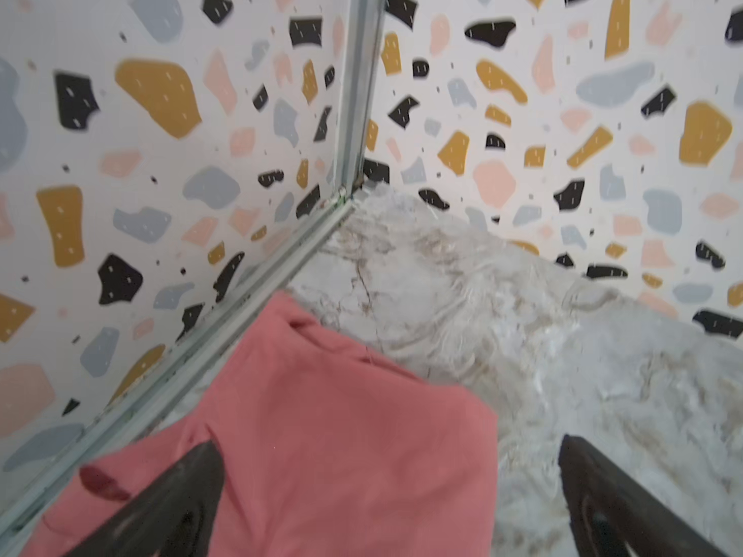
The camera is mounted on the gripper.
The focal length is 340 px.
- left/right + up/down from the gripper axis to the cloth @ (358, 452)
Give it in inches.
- The gripper should go 0.8 inches left and 4.8 inches down.
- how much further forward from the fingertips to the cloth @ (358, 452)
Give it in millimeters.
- About 95 millimeters along the axis.
